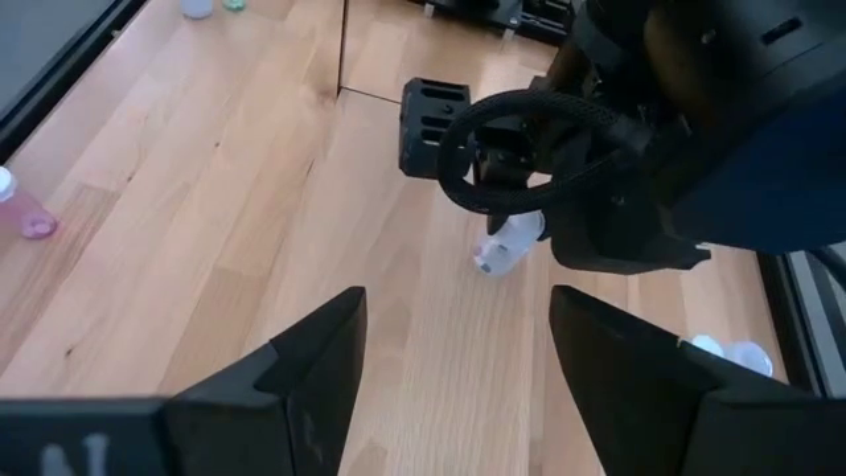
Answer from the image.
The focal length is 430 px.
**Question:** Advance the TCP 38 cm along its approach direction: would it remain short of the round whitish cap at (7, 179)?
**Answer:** No.

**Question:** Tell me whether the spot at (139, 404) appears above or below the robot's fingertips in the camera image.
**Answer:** In the camera image, the spot at (139, 404) is below the robot's fingertips.

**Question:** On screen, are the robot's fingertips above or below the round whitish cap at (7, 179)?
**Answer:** The robot's fingertips appear below the round whitish cap at (7, 179) in the photo.

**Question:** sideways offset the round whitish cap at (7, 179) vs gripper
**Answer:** My estimate is 28.4 cm left.

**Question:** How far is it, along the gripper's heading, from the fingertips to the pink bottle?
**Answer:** Looks like 19.0 cm.

